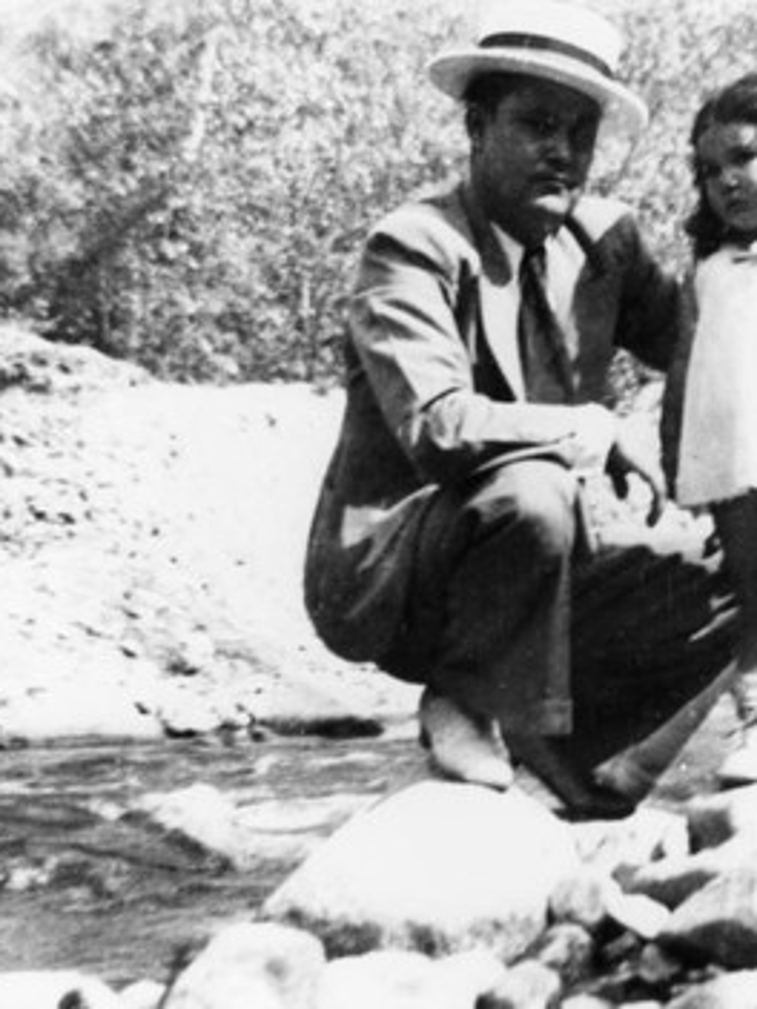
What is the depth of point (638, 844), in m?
4.445
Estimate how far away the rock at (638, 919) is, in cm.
390.0
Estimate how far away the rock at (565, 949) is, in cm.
385.7
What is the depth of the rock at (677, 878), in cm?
396.9
